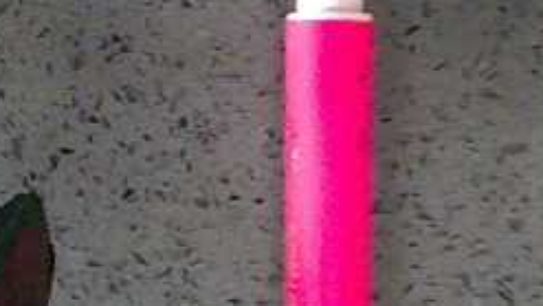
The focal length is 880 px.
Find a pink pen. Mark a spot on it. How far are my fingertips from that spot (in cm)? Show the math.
Where the fingertips would meet: at (390, 225), depth ≈ 10.0 cm
Pink pen: at (328, 29), depth ≈ 15.5 cm
Forward = object depth − fingertip depth = 15.5 − 10.0 = 5.5 cm
Right of the fingertips ≈ -0.7 cm
Down from the fingertips ≈ -2.2 cm
Distance = √(forward² + right² + down²) = √(5.5² + (-0.7)² + (-2.2)²) = 6.0 cm
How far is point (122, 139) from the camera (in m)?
0.168
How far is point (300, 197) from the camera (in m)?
0.155
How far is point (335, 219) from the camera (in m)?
0.153
